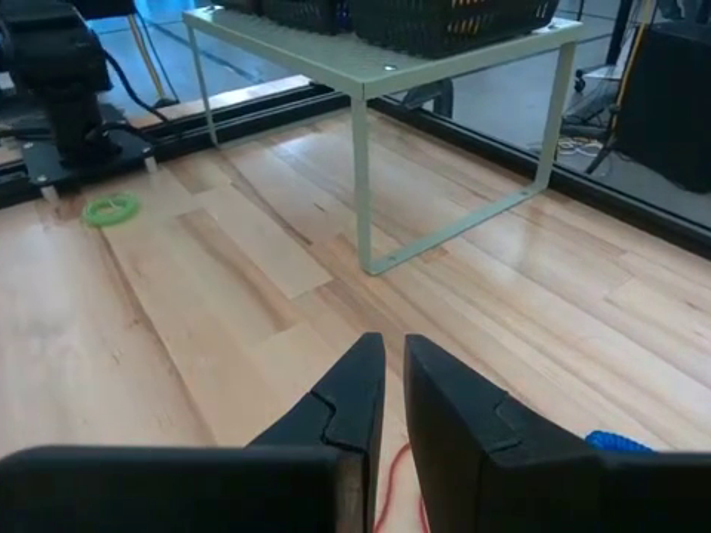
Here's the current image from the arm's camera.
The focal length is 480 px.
- what's the gap in depth from point x=479, y=298 to point x=217, y=255
(a) 5.5 cm (b) 1.5 cm (c) 3.6 cm (d) 2.3 cm
- a
- In this picture, how far from the camera is point x=137, y=348?
(a) 55.4 cm (b) 92.2 cm (c) 33.3 cm
- c
- What distance is there between point x=649, y=76 and point x=217, y=255?
(a) 399.6 cm (b) 228.8 cm
- b
- So which is further, point x=667, y=409 or point x=649, y=76?
(a) point x=649, y=76 (b) point x=667, y=409
- a
- What's the camera's distance to point x=329, y=79?
(a) 74.3 cm (b) 32.3 cm (c) 21.3 cm (d) 49.0 cm
- b
- Estimate the true distance between point x=70, y=356 and point x=137, y=348.
(a) 3.2 cm (b) 4.6 cm
- b
- what depth is point x=70, y=356 at
(a) 33.0 cm (b) 20.7 cm (c) 13.0 cm (d) 52.6 cm
- a
- Straight-line distance, point x=667, y=409 to point x=329, y=79?
(a) 49.9 cm (b) 17.3 cm (c) 84.7 cm (d) 29.3 cm
- d
